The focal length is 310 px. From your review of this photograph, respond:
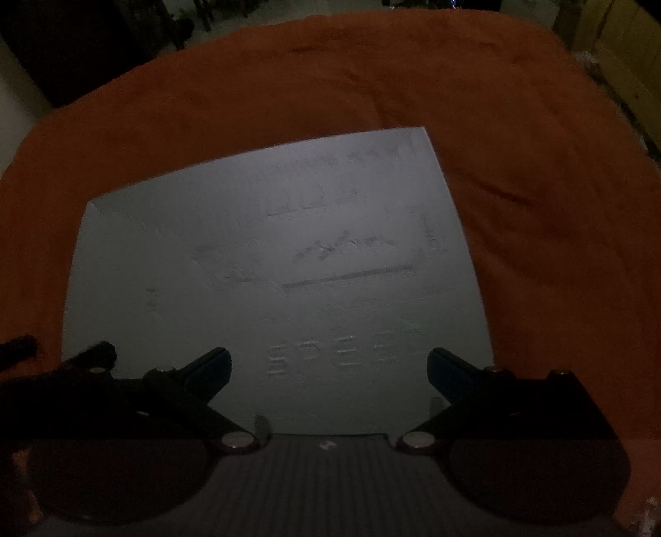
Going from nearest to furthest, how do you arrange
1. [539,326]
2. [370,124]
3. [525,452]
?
1. [525,452]
2. [539,326]
3. [370,124]

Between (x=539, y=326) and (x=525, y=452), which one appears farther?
(x=539, y=326)

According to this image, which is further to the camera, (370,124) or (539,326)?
(370,124)

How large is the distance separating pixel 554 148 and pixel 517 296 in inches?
7.97

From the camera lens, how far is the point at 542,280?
219mm

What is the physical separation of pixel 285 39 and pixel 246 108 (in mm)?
231

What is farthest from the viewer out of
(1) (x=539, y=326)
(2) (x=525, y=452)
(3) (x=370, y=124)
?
(3) (x=370, y=124)

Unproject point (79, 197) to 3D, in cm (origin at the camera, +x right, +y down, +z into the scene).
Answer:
(-42.6, -14.9, 35.8)

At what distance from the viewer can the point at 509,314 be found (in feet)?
0.70

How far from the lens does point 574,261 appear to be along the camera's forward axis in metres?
0.22

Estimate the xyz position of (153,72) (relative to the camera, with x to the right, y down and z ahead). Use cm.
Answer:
(-42.2, -49.6, 48.3)

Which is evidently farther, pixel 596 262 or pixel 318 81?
pixel 318 81

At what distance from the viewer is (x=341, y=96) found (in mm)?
327

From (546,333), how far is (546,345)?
1.0 centimetres

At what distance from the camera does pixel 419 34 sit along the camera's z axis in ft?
1.23

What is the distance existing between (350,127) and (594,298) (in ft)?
1.00

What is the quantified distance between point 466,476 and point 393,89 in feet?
1.30

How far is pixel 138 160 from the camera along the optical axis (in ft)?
1.16

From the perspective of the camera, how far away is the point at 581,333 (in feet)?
0.65

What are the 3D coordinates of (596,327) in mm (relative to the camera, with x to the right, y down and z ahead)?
(229, 36, 196)

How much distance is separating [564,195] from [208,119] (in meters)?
0.45

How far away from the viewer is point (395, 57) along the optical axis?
13.80 inches

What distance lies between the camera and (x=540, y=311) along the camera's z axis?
0.21 m
